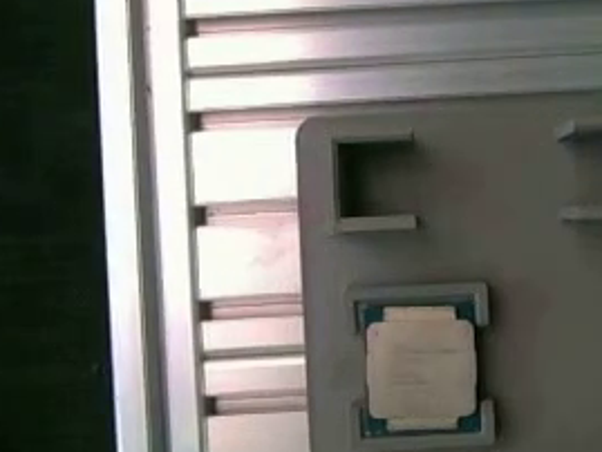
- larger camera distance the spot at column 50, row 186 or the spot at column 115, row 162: spot at column 50, row 186
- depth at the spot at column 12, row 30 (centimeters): 125.3
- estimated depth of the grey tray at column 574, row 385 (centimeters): 35.9
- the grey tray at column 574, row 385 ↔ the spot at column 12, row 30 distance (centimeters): 108.0
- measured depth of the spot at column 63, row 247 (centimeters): 124.8
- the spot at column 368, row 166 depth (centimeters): 36.7
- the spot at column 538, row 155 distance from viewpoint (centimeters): 35.9
